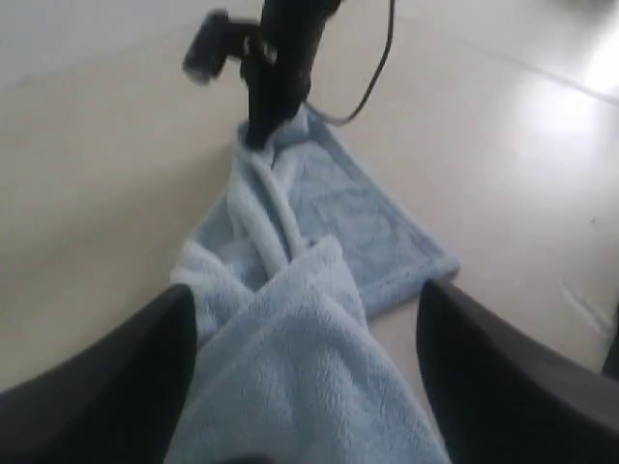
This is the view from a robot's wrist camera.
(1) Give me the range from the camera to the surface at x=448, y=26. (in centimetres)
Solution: 78.1 cm
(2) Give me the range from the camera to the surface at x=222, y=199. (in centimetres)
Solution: 45.6 cm
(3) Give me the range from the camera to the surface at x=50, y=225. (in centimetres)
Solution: 42.3 cm
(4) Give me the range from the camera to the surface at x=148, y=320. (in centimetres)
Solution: 9.3 cm
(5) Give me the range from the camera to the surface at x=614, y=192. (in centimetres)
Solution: 52.6 cm
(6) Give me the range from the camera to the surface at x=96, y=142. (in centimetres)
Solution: 50.9 cm
